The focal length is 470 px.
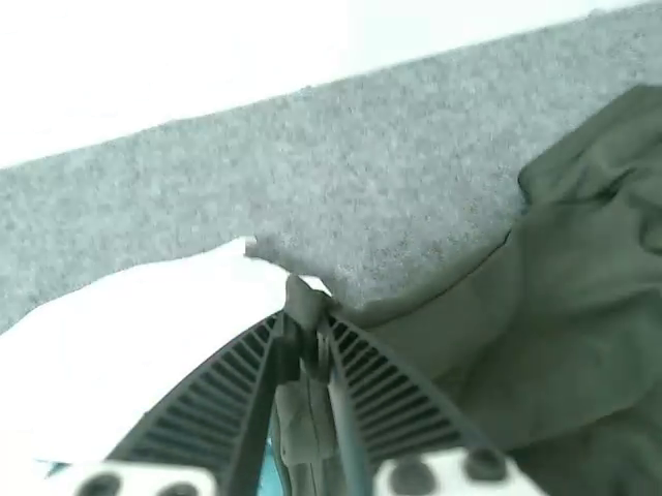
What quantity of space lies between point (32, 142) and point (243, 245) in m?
0.22

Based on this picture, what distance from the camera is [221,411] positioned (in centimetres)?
9.1

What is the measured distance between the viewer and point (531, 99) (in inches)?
12.27

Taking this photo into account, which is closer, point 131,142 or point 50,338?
point 50,338

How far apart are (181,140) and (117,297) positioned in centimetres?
15.8

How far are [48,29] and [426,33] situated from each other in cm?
24.8

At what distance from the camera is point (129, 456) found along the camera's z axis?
80 mm

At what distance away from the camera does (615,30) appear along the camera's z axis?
1.068 ft

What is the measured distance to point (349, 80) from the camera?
13.65 inches

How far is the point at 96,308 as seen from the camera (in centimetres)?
23.0

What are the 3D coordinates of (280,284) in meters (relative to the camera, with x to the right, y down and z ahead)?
(-0.024, 0.018, 0.235)

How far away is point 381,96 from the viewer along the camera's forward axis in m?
0.33

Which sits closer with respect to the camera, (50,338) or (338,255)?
(50,338)

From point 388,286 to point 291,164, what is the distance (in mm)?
113

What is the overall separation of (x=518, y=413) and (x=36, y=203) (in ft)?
1.13

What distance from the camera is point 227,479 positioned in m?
0.07

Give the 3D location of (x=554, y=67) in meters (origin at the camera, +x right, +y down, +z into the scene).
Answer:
(0.154, -0.124, 0.320)

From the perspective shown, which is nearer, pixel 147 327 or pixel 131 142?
pixel 147 327

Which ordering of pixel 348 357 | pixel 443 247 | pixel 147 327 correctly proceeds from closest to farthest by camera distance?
pixel 348 357, pixel 147 327, pixel 443 247

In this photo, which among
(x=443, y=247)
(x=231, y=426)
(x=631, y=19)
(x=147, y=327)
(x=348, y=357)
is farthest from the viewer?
(x=631, y=19)

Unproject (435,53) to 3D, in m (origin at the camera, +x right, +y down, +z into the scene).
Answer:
(0.078, -0.144, 0.344)

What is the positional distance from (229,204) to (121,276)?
0.10m

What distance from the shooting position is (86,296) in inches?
9.31
